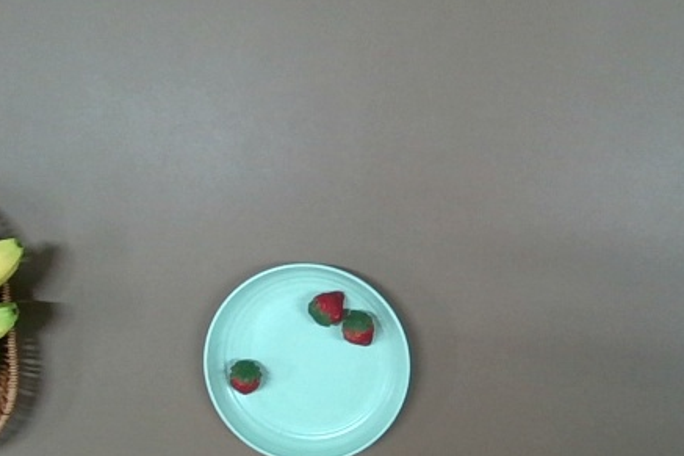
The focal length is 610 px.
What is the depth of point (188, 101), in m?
0.577
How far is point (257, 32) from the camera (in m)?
0.566
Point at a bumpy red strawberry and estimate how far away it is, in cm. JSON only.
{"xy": [243, 373], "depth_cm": 58.8}
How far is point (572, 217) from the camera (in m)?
0.581
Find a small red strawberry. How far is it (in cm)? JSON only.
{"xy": [327, 311], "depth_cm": 57.4}
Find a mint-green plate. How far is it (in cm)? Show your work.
Pixel: (331, 395)
Edges: (204, 363), (410, 363)
Span in the image = 410 - 204 = 206 px
Physical span ≈ 20.1 cm
Distance = focal length * physical span / span in the image = 610 * 20.1 / 206 = 59.5 cm
